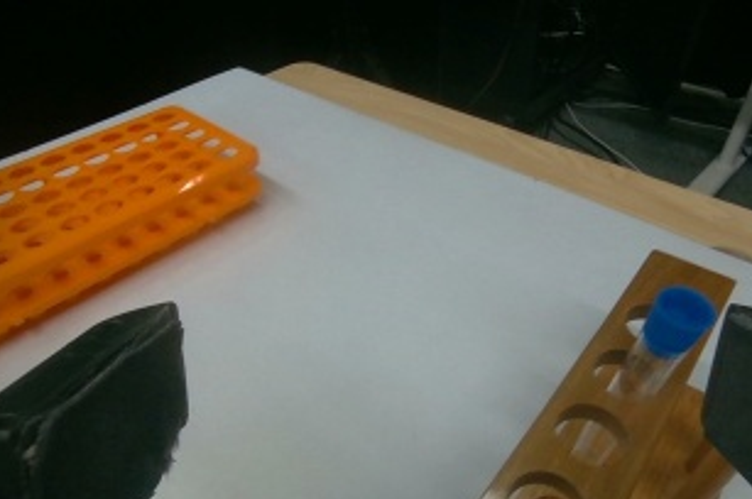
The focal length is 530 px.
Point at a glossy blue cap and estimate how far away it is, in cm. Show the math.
Location: (682, 314)
Edge pixels: (662, 356), (694, 291)
Size in the image = √((694 - 662)² + (356 - 291)²) = 72 px
Physical size ≈ 2.2 cm
Depth = focal length · physical size / size in the image = 530 · 2.2 / 72 = 16.2 cm
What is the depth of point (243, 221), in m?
0.404
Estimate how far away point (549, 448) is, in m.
0.166
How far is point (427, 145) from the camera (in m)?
0.479
